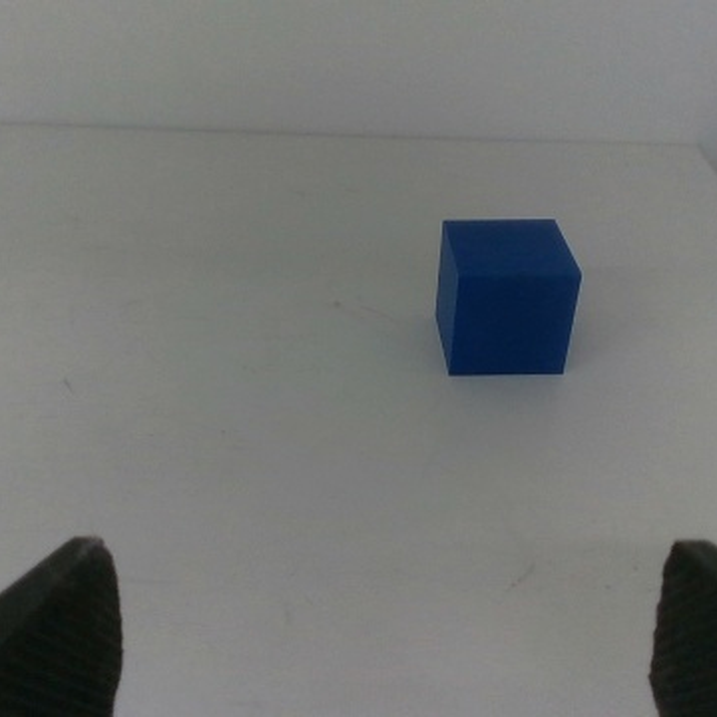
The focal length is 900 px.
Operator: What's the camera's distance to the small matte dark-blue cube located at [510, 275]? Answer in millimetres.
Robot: ~370 mm
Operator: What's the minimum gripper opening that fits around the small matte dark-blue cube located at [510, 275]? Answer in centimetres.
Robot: ~6.1 cm
